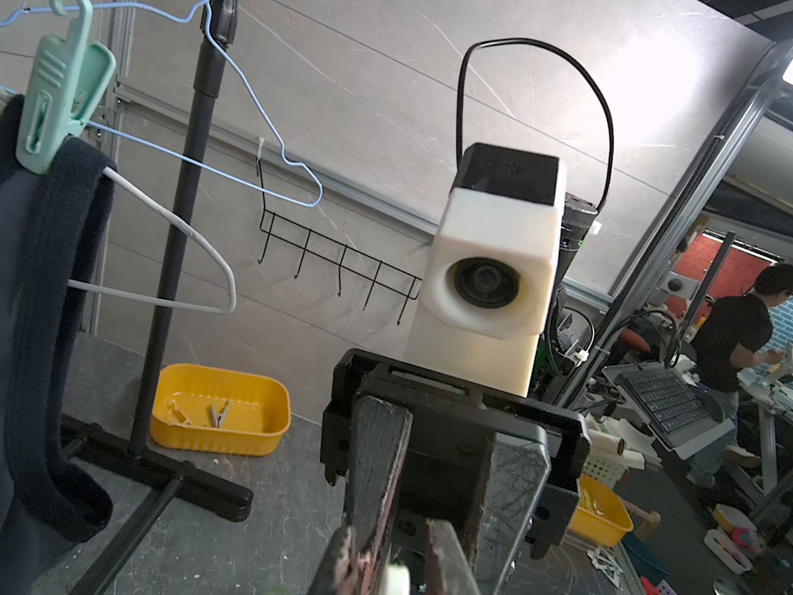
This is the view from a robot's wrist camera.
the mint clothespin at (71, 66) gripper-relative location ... left by 128 mm, up by 98 mm, forward by 126 mm
